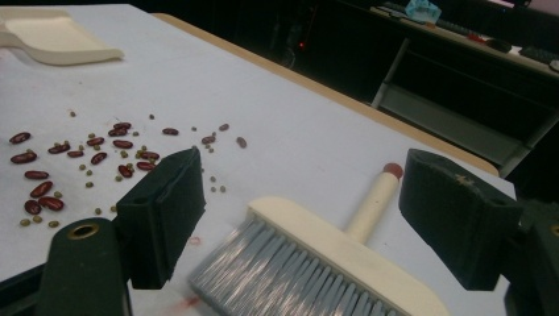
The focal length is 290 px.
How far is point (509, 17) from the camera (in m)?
1.412
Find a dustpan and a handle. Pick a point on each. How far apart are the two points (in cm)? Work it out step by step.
Dustpan: pixel (41, 30), depth ≈ 42.1 cm
Handle: pixel (365, 219), depth ≈ 26.5 cm
Offset in the image plane ≈ 49.6 cm
Depth offset = 42.1 − 26.5 = 15.6 cm
Straight-line distance = √(offset in the image plane² + depth offset²) = √(49.6² + 15.6²) = 52.0 cm
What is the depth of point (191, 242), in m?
0.209
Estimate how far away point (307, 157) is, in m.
0.333
